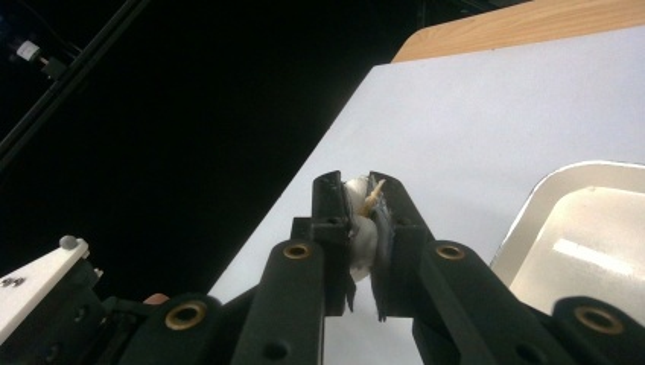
larger camera distance the white marshmallow located at column 364, row 242 or the point at column 373, row 75 - the point at column 373, row 75
larger camera distance the point at column 145, row 198 or the point at column 542, row 130 - the point at column 145, row 198
larger camera distance the point at column 524, row 107 or the point at column 315, row 268 - the point at column 524, row 107
the point at column 145, row 198 to the white marshmallow located at column 364, row 242 straight line - 83.9 centimetres
distance between the point at column 373, row 75 and the point at column 114, row 266 - 77.1 centimetres
the point at column 114, row 266 camera distance - 81.9 centimetres
